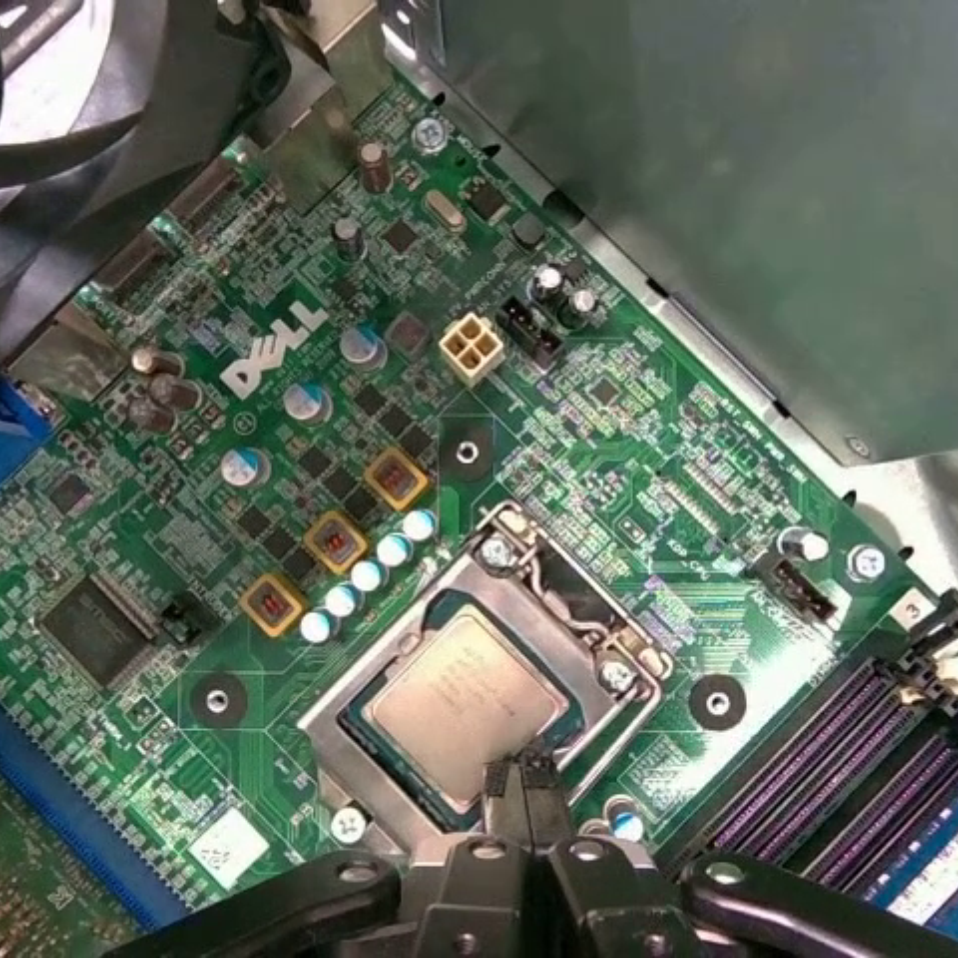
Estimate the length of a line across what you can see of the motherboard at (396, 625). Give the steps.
Actual span: about 16.3 cm
Edge pixels: (125, 902), (677, 340)
Span in the image = sqrt((677 - 125)^2 + (902 - 340)^2) = 788 px
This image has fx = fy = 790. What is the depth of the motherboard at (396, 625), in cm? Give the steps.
Distance from the camera = focal length * actual span / span in the image = 790 * 16.3 / 788 = 16.3 cm
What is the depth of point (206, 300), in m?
0.175
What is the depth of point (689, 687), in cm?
16.8
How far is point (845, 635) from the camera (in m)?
0.168
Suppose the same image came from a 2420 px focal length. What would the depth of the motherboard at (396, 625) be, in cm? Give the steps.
Distance from the camera = focal length * actual span / span in the image = 2420 * 16.3 / 788 = 50.1 cm
